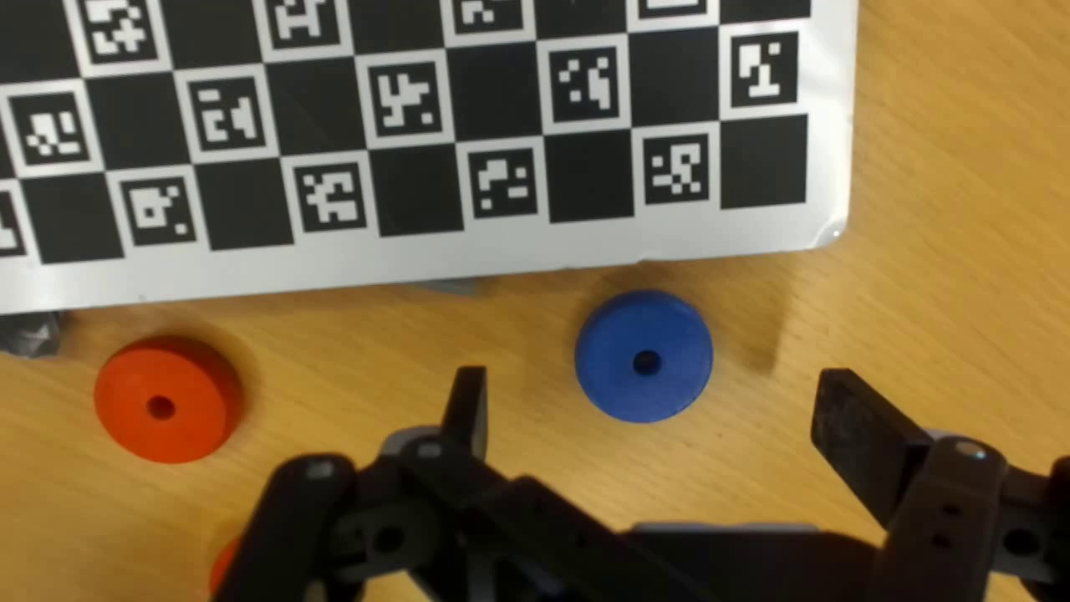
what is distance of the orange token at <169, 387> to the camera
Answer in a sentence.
The distance between the lens and the orange token at <169, 387> is 16.5 cm.
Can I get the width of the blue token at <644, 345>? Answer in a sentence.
The estimated width of the blue token at <644, 345> is 3.7 cm.
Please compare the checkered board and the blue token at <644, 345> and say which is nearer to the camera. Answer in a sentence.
Measured from the camera, the closer of the checkered board and the blue token at <644, 345> is the checkered board.
